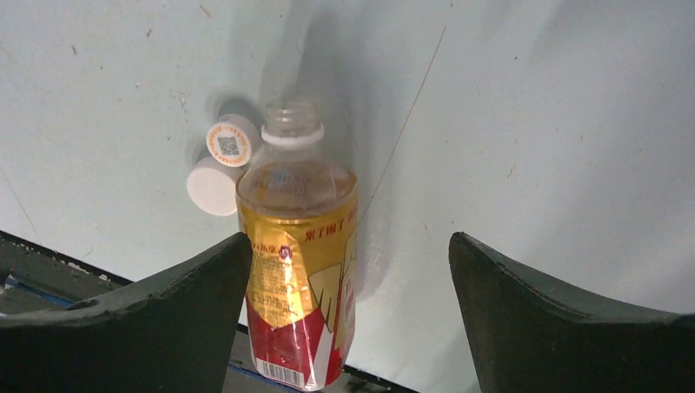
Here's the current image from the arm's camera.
* **width (the white bottle cap located at (233, 139)):** 1.1 inches.
* **point-to-point distance the small white cap located at (211, 182)–the white bottle cap located at (233, 139):** 1.5 inches.
